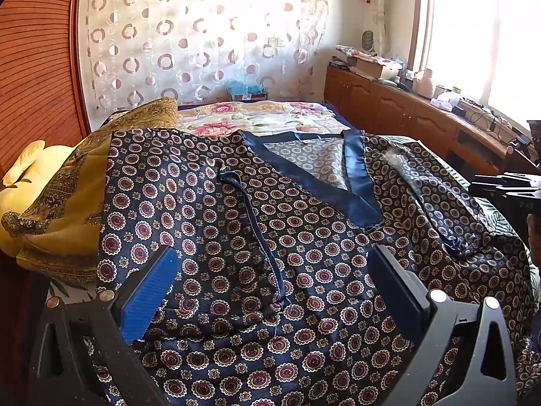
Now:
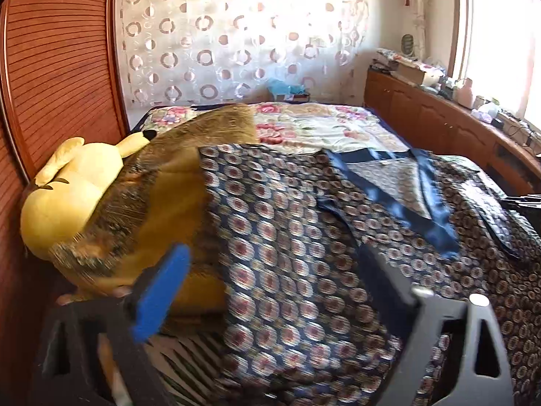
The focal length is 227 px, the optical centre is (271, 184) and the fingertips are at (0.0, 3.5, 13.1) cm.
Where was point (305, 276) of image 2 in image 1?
[193, 237]
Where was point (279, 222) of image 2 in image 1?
[170, 188]
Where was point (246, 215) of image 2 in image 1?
[135, 178]
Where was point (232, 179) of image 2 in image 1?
[131, 153]
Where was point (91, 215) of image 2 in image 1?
[38, 197]
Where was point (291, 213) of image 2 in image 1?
[187, 183]
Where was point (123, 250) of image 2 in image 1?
[53, 216]
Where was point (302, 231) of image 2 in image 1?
[196, 198]
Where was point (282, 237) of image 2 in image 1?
[171, 200]
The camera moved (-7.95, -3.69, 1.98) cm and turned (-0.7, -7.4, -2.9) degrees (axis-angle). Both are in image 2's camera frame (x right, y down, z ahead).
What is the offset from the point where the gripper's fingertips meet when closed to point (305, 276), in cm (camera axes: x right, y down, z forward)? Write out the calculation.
Same point in image 1: (193, 237)
Lens distortion: too large to triangulate
Estimated depth ≈ 18.9 cm
Right of the camera ≈ 3.0 cm
Down from the camera ≈ 8.2 cm
From the fingertips = (right, down, depth) - fingertips = (3.0, 8.2, 18.9) - (0.0, 3.5, 13.1) = (3.0, 4.7, 5.8) cm
If I closed now, would that point be between the fingertips? no
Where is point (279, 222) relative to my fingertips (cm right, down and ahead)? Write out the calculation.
Same point in image 1: (170, 188)
Lens distortion: too large to triangulate
Estimated depth ≈ 19.5 cm
Right of the camera = (x - centre x) × depth / focal length = (279 - 271) × 19.5 / 227 = 0.7 cm
Down from the camera = (y - centre y) × depth / focal length = (222 - 184) × 19.5 / 227 = 3.3 cm
From the fingertips = (right, down, depth) - fingertips = (0.7, 3.3, 19.5) - (0.0, 3.5, 13.1) = (0.7, -0.2, 6.4) cm
If I closed now, would that point be between the fingertips? no
